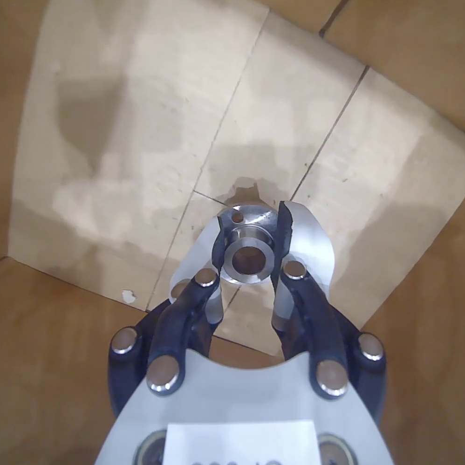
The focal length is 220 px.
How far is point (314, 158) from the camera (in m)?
0.14
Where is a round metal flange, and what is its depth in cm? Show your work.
Location: (248, 259)
Endpoints: (248, 204), (248, 283)
Size in the image = 283 - 204 = 79 px
Real size: about 4.3 cm
Depth = focal length * real size / size in the image = 220 * 4.3 / 79 = 12.0 cm
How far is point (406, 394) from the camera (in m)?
0.13
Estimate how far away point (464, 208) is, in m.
0.15
